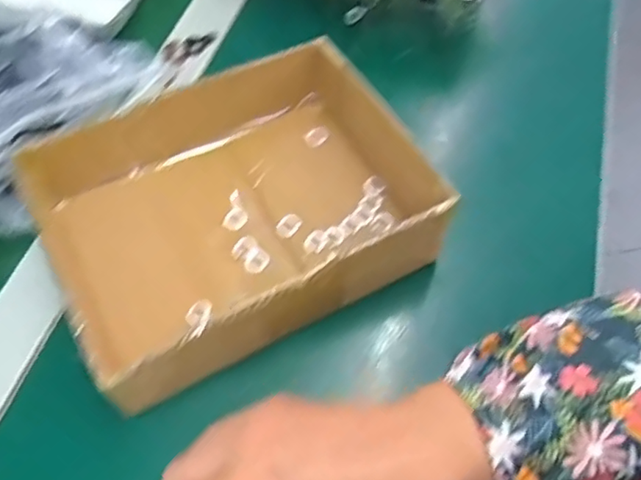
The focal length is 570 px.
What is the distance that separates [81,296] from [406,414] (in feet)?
0.67

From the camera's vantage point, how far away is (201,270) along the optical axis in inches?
13.79

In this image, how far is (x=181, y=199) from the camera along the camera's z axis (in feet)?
1.22

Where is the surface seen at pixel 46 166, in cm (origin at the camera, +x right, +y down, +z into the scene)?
(-15.9, -4.3, 33.5)

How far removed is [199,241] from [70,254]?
2.98 inches

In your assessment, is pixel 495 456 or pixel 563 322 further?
pixel 563 322

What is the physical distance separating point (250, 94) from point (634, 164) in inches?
47.04

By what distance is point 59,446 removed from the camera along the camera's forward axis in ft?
1.05

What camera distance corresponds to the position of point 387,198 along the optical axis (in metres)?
0.37

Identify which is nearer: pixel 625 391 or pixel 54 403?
pixel 625 391

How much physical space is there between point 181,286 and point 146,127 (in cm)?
10.1

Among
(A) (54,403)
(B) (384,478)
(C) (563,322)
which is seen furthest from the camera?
(A) (54,403)

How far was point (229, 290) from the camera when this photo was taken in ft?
1.12

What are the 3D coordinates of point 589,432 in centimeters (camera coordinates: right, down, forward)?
(11.5, 8.2, 23.9)

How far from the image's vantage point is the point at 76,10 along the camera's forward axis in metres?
0.48

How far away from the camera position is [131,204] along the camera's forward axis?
366 millimetres

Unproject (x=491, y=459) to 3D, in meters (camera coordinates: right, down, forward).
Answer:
(0.069, 0.088, 0.227)

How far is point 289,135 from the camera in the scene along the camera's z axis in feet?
1.30

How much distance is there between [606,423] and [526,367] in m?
0.04

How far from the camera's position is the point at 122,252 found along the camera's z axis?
35.1 centimetres

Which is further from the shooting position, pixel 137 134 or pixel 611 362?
pixel 137 134

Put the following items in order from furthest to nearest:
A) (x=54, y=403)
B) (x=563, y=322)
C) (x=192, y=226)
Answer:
1. (x=192, y=226)
2. (x=54, y=403)
3. (x=563, y=322)

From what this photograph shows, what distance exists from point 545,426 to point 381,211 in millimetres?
174
